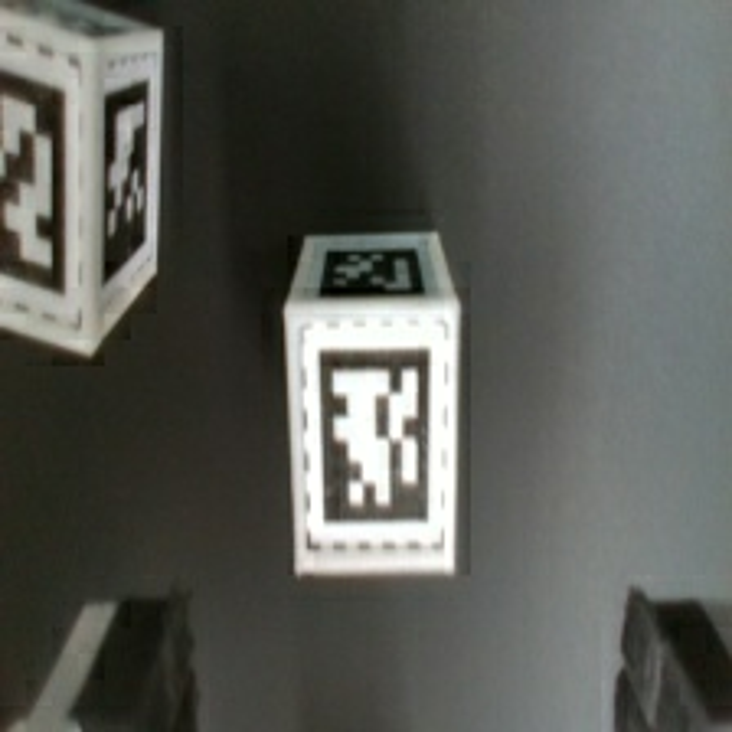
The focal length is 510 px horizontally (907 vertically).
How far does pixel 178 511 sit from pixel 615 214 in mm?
113

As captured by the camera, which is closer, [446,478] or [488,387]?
[446,478]

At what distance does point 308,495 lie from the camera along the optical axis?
0.321 feet

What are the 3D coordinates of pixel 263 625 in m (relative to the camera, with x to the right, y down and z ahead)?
(-0.029, 0.040, 0.139)

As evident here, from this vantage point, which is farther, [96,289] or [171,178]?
[171,178]

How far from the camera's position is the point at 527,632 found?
0.140m

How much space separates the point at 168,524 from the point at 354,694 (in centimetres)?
5.6

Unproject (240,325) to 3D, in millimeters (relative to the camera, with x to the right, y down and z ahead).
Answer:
(-31, -5, 122)

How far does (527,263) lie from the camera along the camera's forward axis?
12.0cm

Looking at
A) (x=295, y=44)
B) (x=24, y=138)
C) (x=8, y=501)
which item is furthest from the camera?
(x=8, y=501)

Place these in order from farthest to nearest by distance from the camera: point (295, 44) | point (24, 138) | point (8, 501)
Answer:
point (8, 501), point (295, 44), point (24, 138)

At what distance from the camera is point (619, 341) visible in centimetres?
12.4

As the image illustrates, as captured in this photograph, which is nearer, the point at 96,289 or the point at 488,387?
the point at 96,289

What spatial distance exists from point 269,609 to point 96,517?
46 mm

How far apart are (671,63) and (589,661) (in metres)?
0.088

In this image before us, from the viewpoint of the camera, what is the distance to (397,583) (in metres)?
0.136

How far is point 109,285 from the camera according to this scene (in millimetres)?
97

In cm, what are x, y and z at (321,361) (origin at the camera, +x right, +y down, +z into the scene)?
(-0.9, 0.0, 9.3)

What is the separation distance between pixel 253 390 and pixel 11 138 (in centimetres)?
5.6

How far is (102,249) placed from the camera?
9.3cm

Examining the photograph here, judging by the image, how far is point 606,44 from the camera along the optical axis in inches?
4.37

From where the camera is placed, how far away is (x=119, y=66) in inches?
3.64

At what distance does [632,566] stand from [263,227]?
4.18 inches
